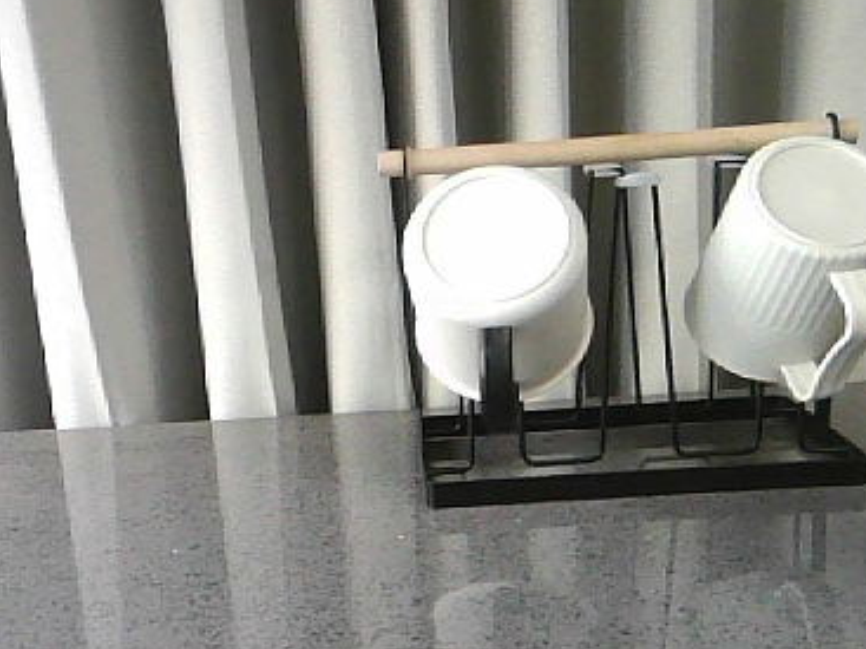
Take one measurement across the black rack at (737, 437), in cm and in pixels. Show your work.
True span ≈ 16.4 cm
Edge pixels: (625, 169), (642, 494)
Apparent span = sqrt((642 - 625)^2 + (494 - 169)^2) = 325 px
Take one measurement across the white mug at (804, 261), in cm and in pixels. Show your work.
True span ≈ 12.0 cm
Edge pixels: (755, 379), (854, 146)
Apparent span = sqrt((854 - 755)^2 + (379 - 146)^2) = 253 px
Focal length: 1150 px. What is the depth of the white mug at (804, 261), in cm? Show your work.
Depth = focal length * true span / apparent span = 1150 * 12.0 / 253 = 54.5 cm
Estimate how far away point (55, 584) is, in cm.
54.0
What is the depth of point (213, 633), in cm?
47.8
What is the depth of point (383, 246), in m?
0.758
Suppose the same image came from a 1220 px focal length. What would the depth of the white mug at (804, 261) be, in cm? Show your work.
Depth = focal length * true span / apparent span = 1220 * 12.0 / 253 = 57.9 cm
